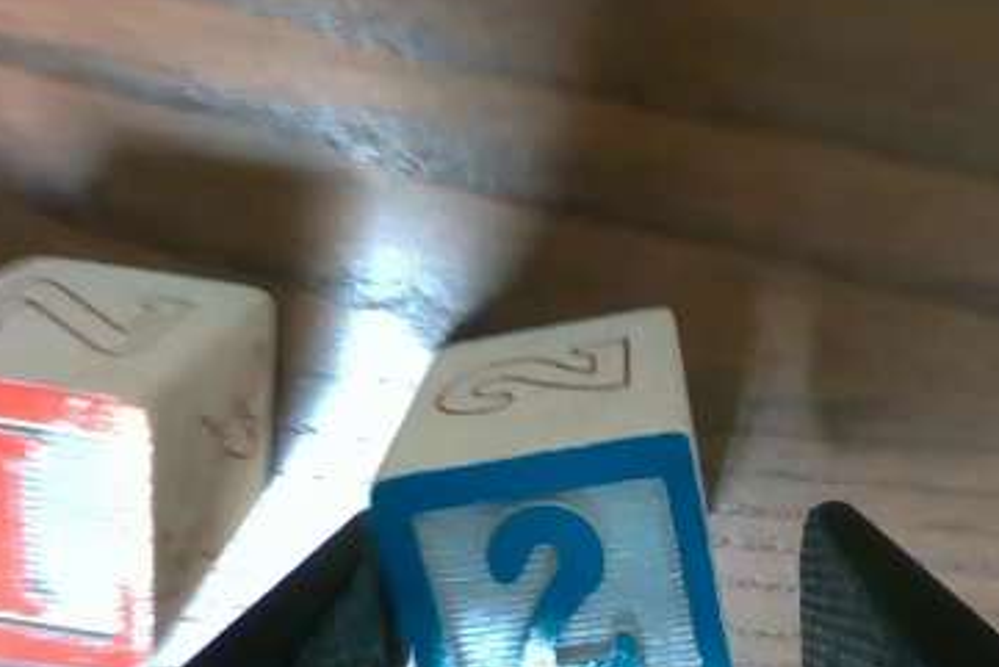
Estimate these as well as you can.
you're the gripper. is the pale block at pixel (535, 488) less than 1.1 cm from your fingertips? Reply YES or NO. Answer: NO.
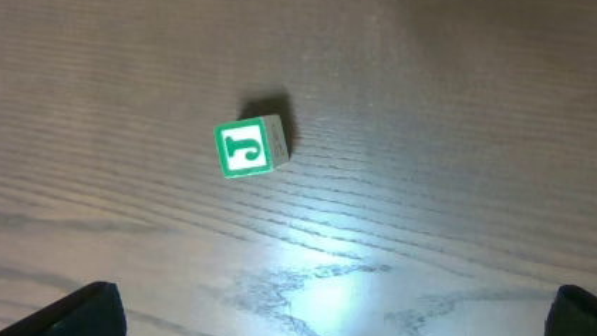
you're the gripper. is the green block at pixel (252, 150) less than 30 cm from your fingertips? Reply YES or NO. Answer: YES.
